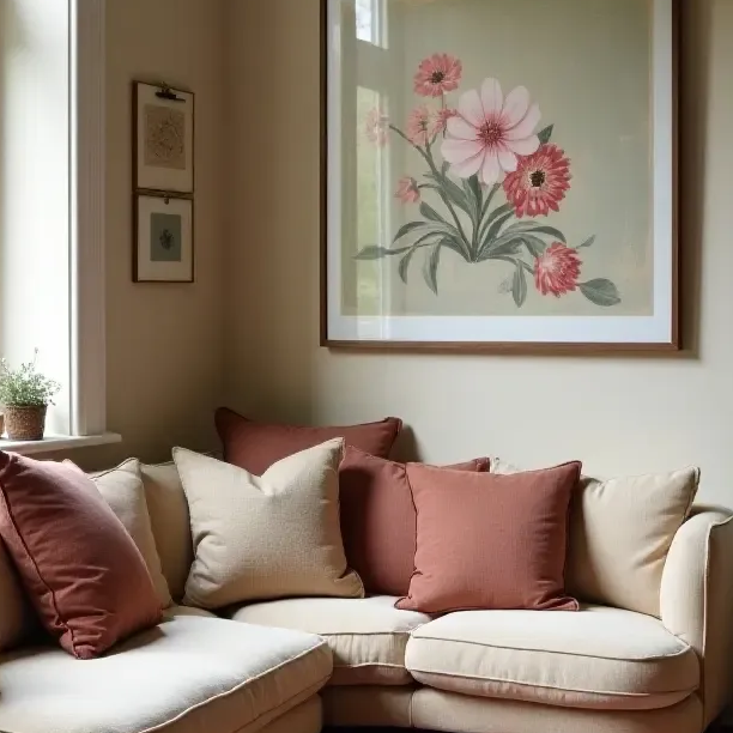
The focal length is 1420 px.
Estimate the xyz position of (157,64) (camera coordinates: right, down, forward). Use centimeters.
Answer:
(-66, -96, 454)

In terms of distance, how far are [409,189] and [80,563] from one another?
180 cm

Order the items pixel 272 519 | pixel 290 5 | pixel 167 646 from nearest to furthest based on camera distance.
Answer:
pixel 167 646 < pixel 272 519 < pixel 290 5

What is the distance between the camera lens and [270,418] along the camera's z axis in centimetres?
487

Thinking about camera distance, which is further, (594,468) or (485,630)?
(594,468)

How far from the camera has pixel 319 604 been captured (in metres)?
3.96

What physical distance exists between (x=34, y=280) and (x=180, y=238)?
0.59 metres

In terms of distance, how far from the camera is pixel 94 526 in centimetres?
344

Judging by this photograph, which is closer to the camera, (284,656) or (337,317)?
(284,656)

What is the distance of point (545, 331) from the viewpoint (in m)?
4.41

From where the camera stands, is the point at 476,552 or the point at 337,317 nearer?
the point at 476,552

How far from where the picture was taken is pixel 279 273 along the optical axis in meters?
4.86

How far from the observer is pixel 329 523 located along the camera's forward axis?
13.4 feet

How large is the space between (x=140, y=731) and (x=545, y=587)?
1.40 meters

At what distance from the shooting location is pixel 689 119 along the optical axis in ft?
13.9

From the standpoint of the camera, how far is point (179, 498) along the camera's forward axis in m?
4.14

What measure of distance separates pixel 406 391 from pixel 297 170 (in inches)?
33.2

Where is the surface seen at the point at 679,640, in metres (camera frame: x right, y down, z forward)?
(0.79, 0.69, 3.56)

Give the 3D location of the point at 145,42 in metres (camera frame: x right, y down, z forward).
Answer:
(-0.69, -1.02, 4.48)

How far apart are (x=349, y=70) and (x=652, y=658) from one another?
223cm

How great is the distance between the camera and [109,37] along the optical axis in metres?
4.31

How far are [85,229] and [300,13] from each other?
3.77 feet

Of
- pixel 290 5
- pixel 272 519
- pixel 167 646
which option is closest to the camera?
pixel 167 646
